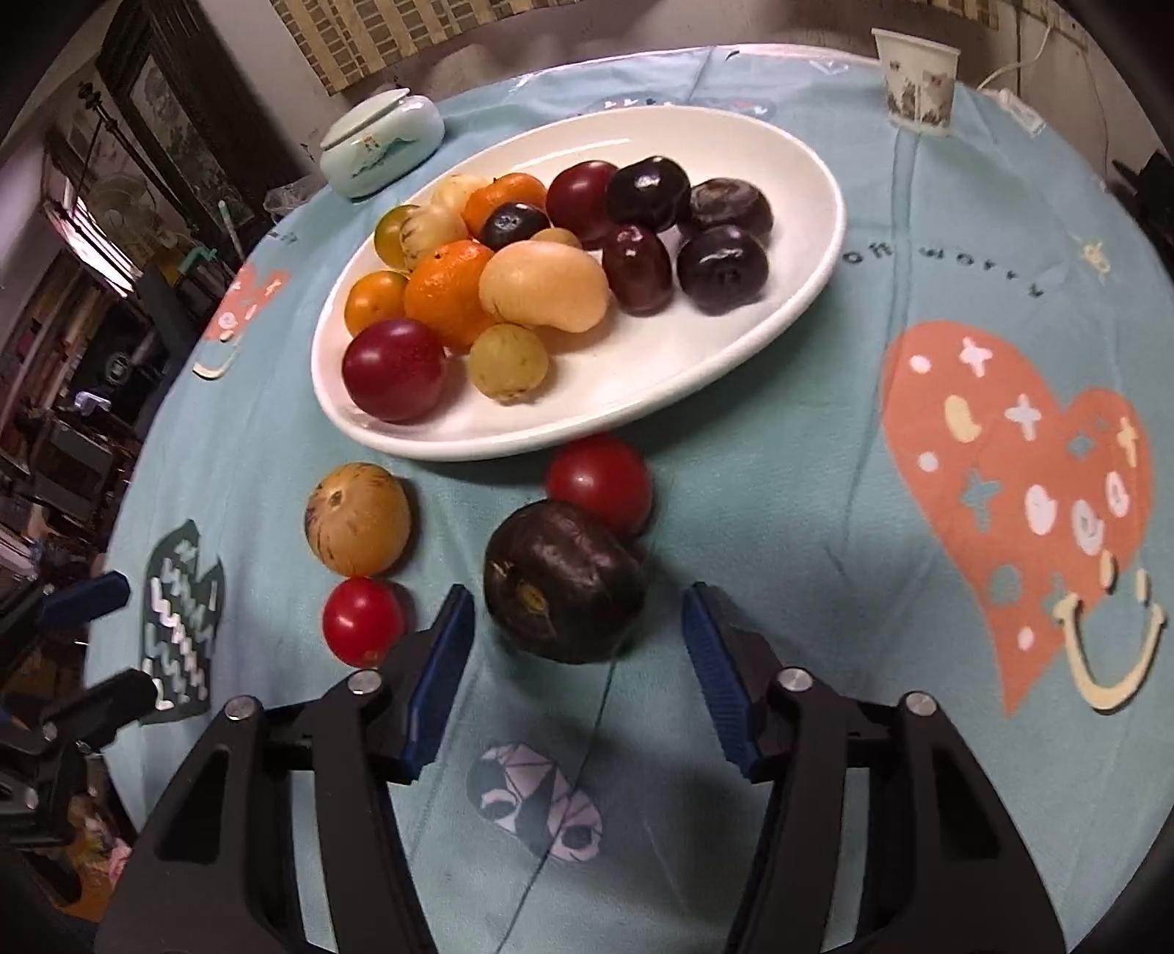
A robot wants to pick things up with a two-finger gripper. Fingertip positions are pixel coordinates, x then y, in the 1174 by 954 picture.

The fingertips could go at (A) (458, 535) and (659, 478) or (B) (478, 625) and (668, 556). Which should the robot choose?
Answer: B

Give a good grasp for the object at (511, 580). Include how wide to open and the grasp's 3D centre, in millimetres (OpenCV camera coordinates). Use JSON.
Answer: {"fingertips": [[455, 601], [704, 575]], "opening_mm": 75, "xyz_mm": [-3, 32, 124]}

